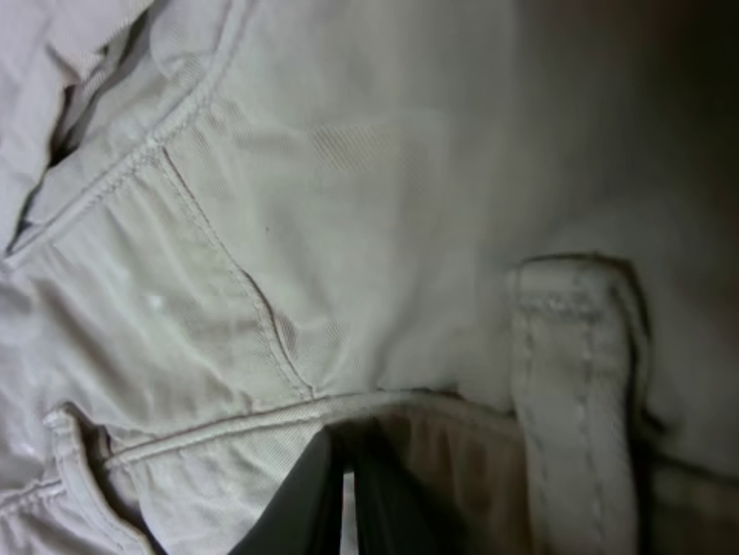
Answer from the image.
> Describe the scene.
This is a close-up of a pale, creased garment with stitched seams and narrow loops that look like belt loops. Dark gripper tips reach in at the bottom of the view. The right side is in shadow.
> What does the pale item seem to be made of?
It seems to be made of woven fabric, perhaps cotton twill.
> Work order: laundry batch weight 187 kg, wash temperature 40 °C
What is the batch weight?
187 kg
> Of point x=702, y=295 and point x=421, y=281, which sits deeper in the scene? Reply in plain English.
Probably point x=421, y=281.
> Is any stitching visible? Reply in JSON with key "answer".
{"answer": "yes"}
